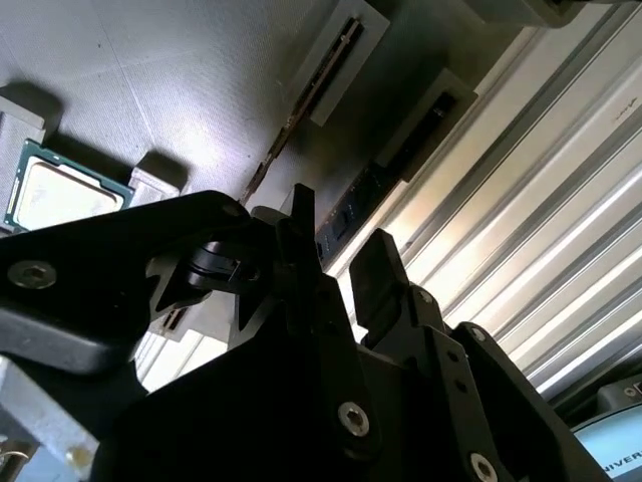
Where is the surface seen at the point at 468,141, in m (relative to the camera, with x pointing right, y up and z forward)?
(0.060, 0.040, 0.159)

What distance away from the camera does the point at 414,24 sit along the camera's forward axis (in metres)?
0.132

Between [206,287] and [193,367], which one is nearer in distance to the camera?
[206,287]

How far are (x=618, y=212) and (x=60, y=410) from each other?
0.717ft

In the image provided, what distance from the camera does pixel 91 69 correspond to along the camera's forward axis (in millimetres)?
131

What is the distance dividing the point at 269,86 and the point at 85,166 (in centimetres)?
7.6

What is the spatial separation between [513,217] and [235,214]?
13.3 cm

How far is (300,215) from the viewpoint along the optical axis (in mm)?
123

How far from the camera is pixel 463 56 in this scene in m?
0.139

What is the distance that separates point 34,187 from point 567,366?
28.6 centimetres

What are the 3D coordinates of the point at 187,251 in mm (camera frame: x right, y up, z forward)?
(-32, -3, 95)

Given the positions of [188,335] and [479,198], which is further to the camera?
[188,335]

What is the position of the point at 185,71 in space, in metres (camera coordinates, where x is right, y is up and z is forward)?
(-0.046, 0.057, 0.134)

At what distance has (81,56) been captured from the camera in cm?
12.9

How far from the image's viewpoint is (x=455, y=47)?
0.137 metres

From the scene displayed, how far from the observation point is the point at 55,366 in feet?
0.198

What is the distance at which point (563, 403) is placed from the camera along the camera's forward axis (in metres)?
0.254

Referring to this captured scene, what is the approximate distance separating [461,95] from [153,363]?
7.73 inches

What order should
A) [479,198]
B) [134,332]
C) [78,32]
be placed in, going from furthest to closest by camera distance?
[479,198] > [78,32] > [134,332]

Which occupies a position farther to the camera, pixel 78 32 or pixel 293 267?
pixel 78 32

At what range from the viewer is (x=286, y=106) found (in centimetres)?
14.1

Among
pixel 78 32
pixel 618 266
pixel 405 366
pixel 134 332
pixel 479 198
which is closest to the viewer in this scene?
pixel 134 332

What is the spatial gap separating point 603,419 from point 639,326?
0.056 m
